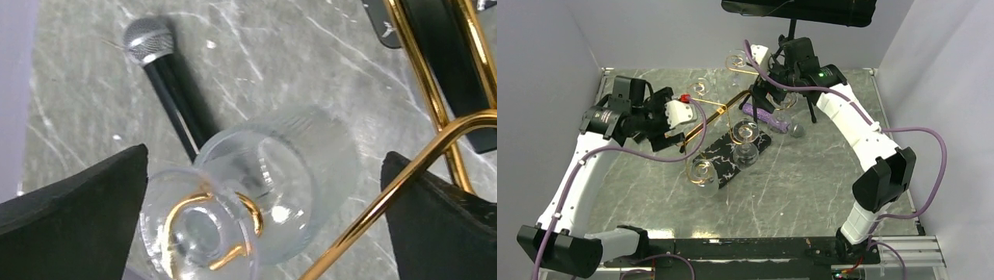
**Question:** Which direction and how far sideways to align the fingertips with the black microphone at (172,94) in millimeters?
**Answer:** left: 108

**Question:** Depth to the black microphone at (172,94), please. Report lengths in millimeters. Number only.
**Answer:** 421

